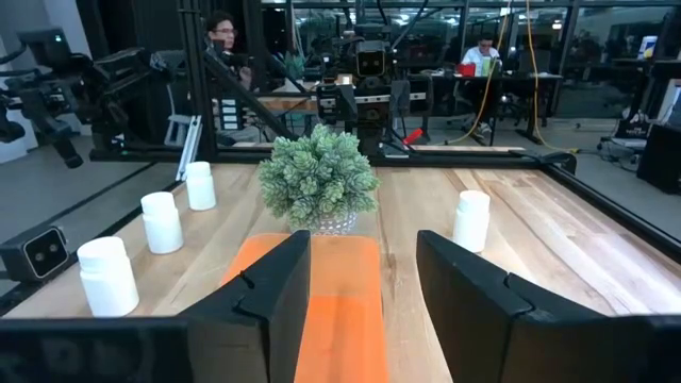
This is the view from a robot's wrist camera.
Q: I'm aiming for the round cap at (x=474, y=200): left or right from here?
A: right
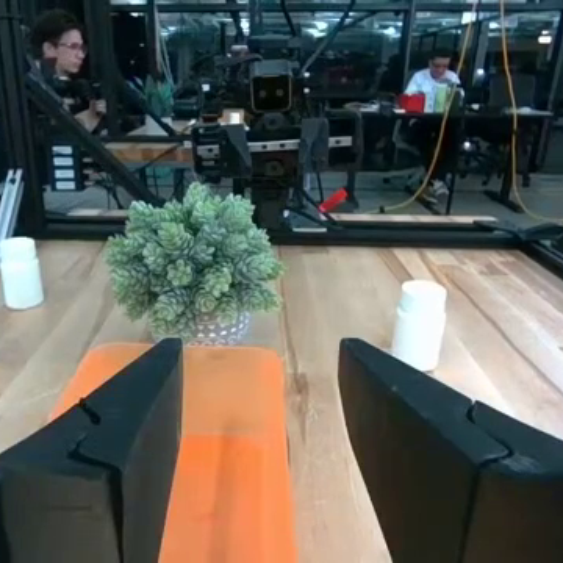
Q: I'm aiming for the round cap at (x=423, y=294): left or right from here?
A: right
